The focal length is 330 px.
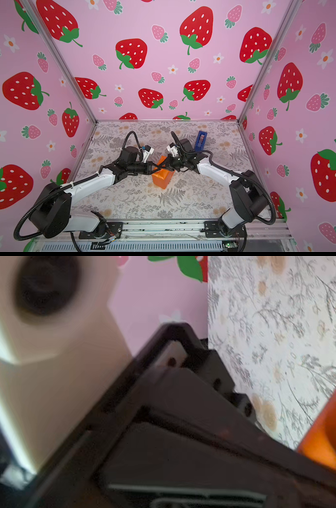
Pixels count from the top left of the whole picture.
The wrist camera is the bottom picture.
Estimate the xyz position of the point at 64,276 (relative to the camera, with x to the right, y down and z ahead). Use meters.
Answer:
(-0.025, -0.026, 0.096)

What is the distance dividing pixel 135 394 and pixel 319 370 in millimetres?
237

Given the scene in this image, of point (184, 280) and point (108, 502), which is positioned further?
point (184, 280)

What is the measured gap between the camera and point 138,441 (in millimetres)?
123

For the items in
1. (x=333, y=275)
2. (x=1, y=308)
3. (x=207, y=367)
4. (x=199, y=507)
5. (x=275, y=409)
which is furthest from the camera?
(x=275, y=409)

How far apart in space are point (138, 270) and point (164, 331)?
0.510m

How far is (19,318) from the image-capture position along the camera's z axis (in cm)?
8.8

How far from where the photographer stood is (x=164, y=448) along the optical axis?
0.119 m

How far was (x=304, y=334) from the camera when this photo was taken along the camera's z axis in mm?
327

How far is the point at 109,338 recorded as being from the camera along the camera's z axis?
14.0 centimetres

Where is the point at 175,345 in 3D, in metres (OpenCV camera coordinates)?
(0.004, -0.016, 0.162)

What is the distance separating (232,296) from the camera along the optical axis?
505 millimetres

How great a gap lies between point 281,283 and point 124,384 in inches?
10.54

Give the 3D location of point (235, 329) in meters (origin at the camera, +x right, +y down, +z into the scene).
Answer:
(0.104, -0.076, 0.515)

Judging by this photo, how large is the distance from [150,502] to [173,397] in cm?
3.3

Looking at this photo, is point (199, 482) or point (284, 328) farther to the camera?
point (284, 328)

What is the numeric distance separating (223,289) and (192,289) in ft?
0.483

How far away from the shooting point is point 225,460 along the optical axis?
0.359ft

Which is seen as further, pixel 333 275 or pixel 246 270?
pixel 246 270

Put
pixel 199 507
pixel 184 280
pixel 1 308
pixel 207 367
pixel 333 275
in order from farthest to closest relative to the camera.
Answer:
pixel 184 280, pixel 333 275, pixel 207 367, pixel 199 507, pixel 1 308

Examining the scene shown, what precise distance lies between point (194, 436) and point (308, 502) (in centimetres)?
4.2

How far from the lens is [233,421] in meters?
0.117

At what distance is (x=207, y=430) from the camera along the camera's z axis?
4.60 inches
